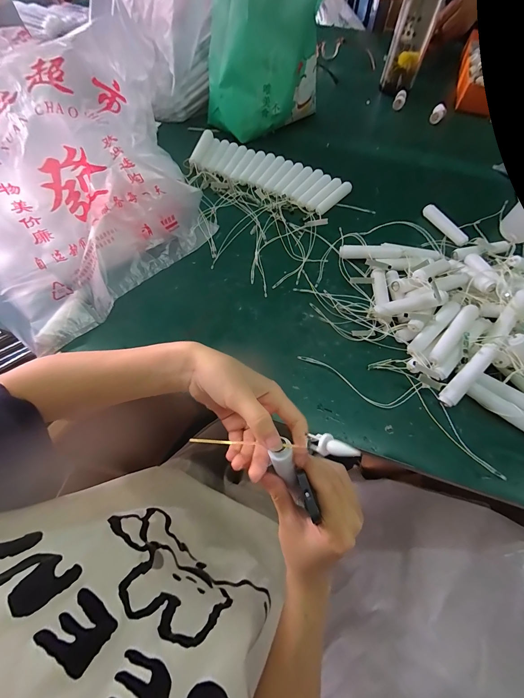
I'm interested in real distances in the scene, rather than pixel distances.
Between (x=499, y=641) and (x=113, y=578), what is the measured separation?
421 mm

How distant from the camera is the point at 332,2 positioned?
1.438 m

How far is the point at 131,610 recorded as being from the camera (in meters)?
0.214

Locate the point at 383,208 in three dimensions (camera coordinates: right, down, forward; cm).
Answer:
(21.5, -24.8, 51.0)

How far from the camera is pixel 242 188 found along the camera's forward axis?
1.726ft

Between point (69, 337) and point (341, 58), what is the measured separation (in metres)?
0.952

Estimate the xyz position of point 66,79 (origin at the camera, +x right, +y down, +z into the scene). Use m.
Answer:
(-0.233, -0.321, 0.343)

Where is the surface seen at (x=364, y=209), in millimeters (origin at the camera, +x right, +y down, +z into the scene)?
(178, -243, 501)

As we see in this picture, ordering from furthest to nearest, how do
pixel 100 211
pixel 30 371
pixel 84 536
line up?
1. pixel 100 211
2. pixel 30 371
3. pixel 84 536

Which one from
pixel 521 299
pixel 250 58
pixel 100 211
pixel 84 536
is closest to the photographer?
pixel 84 536

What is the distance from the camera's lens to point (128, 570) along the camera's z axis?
0.247 metres

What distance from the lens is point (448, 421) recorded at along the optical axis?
1.099ft

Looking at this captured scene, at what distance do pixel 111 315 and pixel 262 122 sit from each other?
0.483 meters

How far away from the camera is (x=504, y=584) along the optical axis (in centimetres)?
35.1

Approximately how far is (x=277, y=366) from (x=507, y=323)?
284mm

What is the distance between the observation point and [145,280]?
412 mm

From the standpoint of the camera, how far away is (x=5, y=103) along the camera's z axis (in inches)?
13.54

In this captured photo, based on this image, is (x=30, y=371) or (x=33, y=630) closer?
(x=33, y=630)

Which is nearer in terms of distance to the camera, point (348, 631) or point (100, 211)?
point (100, 211)

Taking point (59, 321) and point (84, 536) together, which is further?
point (59, 321)

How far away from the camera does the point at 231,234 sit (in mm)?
473

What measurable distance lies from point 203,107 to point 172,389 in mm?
681

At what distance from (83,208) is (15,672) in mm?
442
